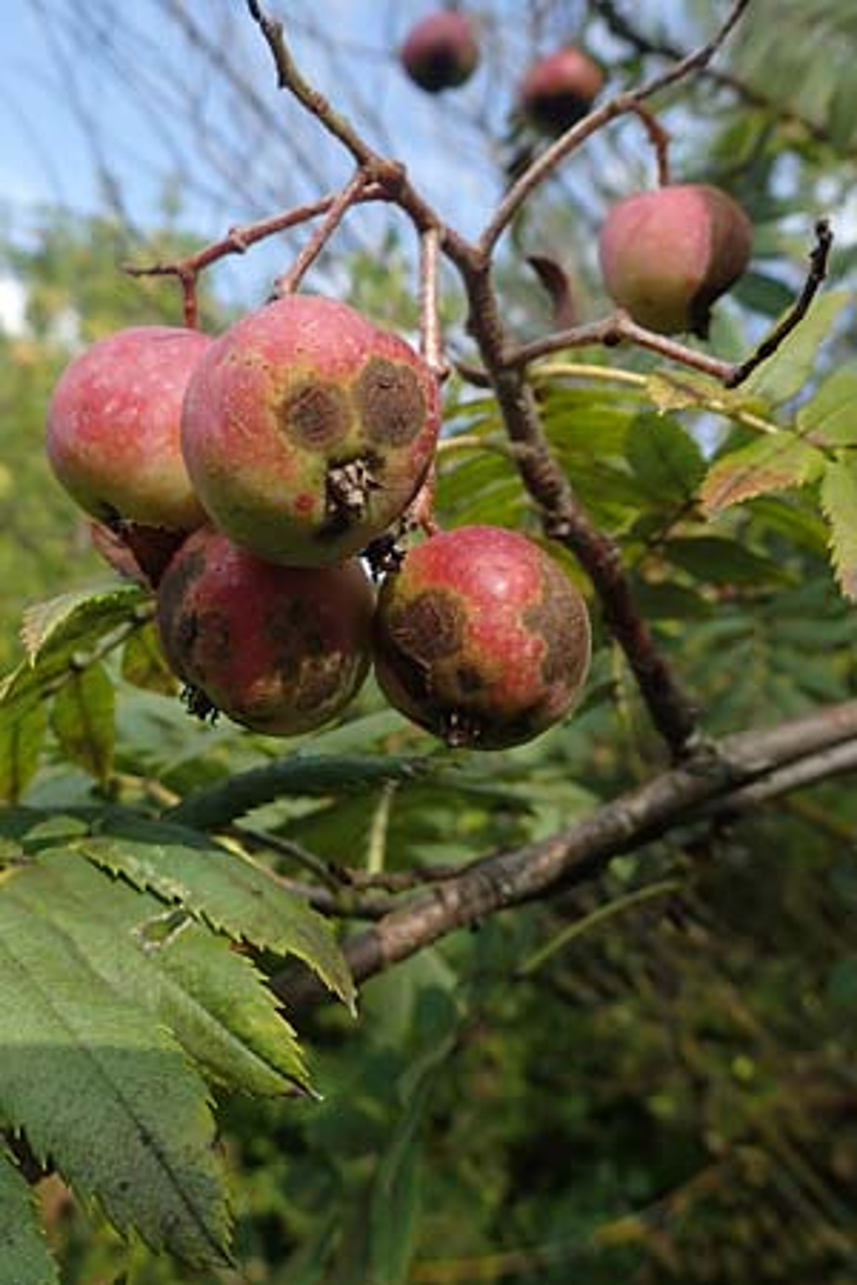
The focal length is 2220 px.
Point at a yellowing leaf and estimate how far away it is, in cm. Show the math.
Position in the image: (761, 469)
Opposite edges: (701, 492), (821, 452)
Apparent size = sqrt((821 - 701)**2 + (492 - 452)**2) = 126 px
Real size ~ 1.5 cm
Depth = focal length * real size / apparent size = 2220 * 1.5 / 126 = 26.4 cm
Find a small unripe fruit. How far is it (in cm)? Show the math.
Position in the image: (309, 429)
Opposite edges: (267, 558), (347, 306)
Apparent size = sqrt((347 - 267)**2 + (558 - 306)**2) = 264 px
Real size ~ 2.6 cm
Depth = focal length * real size / apparent size = 2220 * 2.6 / 264 = 21.9 cm
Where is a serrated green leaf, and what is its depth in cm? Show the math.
Position in the image: (169, 972)
Opposite edges: (38, 860), (304, 1083)
Apparent size = sqrt((304 - 38)**2 + (1083 - 860)**2) = 347 px
Real size ~ 3.5 cm
Depth = focal length * real size / apparent size = 2220 * 3.5 / 347 = 22.4 cm
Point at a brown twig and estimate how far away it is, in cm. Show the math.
Position in the image: (578, 523)
Opposite edges: (464, 272), (687, 752)
Apparent size = sqrt((687 - 464)**2 + (752 - 272)**2) = 529 px
Real size ~ 6.6 cm
Depth = focal length * real size / apparent size = 2220 * 6.6 / 529 = 27.7 cm
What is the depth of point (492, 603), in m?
0.23
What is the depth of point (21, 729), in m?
0.29
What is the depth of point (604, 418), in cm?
30.5
